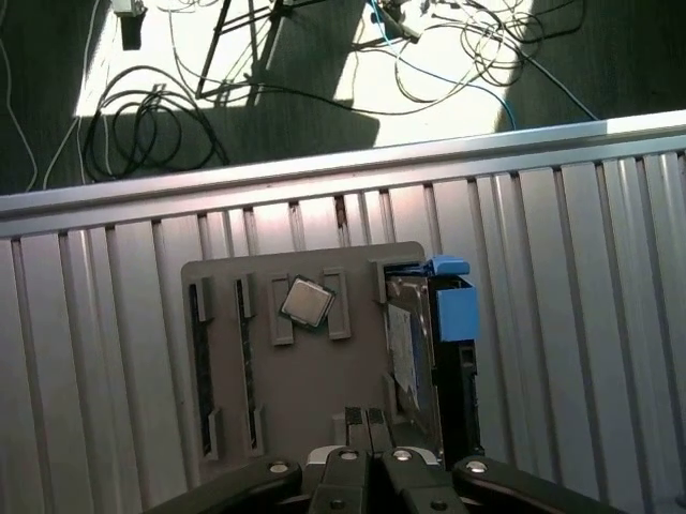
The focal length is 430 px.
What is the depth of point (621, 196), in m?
0.383
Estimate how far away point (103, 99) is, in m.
1.205
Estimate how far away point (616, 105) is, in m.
1.248
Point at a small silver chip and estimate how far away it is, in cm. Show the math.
Pixel: (308, 302)
Opposite edges: (288, 293), (327, 313)
Apparent span = √((327 − 288)² + (313 − 293)²) = 44 px
True span ≈ 3.5 cm
Depth = focal length × true span ÷ apparent span = 430 × 3.5 ÷ 44 = 34.2 cm
